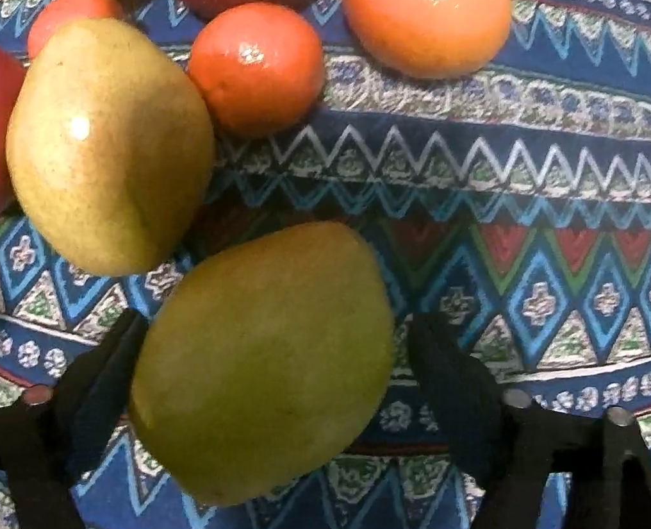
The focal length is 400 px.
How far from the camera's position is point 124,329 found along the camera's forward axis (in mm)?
91

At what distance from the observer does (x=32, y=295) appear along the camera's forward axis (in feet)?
0.427

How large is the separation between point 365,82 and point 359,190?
46 mm

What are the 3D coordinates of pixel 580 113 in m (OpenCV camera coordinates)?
(0.121, -0.064, 0.146)

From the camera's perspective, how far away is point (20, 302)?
12.9 cm

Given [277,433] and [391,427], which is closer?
[277,433]

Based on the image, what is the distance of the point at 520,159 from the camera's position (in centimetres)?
14.3

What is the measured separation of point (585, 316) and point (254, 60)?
0.156 m

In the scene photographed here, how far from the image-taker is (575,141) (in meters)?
0.144

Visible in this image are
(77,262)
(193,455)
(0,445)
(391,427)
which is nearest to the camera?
(0,445)

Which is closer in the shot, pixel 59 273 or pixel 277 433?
pixel 277 433

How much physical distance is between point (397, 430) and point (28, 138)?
0.480 feet

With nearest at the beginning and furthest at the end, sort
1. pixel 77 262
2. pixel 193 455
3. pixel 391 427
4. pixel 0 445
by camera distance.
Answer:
pixel 0 445
pixel 193 455
pixel 77 262
pixel 391 427

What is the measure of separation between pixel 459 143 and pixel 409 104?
1.00 inches

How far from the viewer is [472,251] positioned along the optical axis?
0.462 ft

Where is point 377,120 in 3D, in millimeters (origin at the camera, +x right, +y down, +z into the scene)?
(21, -55, 146)

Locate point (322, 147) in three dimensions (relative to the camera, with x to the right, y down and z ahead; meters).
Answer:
(-0.001, -0.044, 0.145)

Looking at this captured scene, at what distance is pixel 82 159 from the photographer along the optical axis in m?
0.083

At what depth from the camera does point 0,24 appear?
13.5 centimetres

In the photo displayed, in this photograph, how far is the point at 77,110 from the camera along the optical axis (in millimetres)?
79

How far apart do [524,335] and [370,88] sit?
4.50 inches

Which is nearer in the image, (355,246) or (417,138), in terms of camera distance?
(355,246)

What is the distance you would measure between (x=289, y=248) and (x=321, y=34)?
0.346 feet
